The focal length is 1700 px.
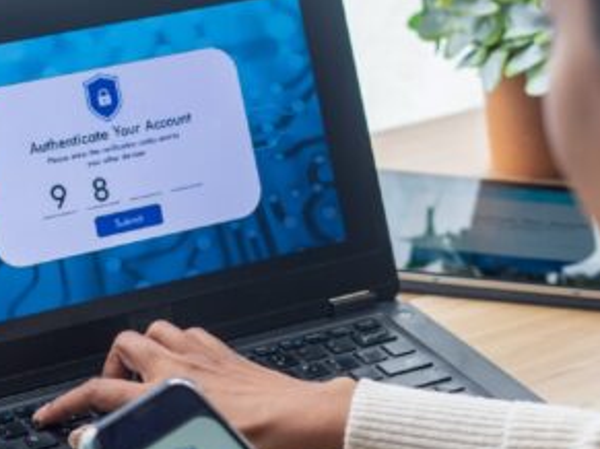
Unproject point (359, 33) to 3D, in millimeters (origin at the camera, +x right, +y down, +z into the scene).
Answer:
(70, -223, 1996)

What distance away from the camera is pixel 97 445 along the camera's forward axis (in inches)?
33.4

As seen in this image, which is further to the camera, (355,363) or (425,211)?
(425,211)

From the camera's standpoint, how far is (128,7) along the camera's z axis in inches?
45.5

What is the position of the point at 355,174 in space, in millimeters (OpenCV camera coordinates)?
(40, -36, 1230)

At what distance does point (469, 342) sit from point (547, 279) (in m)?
0.11

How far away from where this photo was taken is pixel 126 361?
1111mm

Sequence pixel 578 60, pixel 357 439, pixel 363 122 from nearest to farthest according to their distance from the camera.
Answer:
pixel 578 60 < pixel 357 439 < pixel 363 122

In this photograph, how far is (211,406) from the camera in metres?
0.91

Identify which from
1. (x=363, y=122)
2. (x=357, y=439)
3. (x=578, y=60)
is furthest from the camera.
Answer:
(x=363, y=122)

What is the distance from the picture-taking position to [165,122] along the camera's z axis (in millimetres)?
1168

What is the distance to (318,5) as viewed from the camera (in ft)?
3.99

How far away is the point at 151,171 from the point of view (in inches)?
45.7

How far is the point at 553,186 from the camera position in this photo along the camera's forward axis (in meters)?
1.46

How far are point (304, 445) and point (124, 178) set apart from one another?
0.24 meters

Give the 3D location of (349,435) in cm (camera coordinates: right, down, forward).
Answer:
(3, 13, 102)

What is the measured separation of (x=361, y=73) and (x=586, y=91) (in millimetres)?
1326

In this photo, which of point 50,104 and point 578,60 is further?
point 50,104

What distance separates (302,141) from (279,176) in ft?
0.10

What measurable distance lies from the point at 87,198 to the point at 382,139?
529mm

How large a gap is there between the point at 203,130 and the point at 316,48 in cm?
11

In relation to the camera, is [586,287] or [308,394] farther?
[586,287]

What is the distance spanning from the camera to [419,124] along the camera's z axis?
164 centimetres
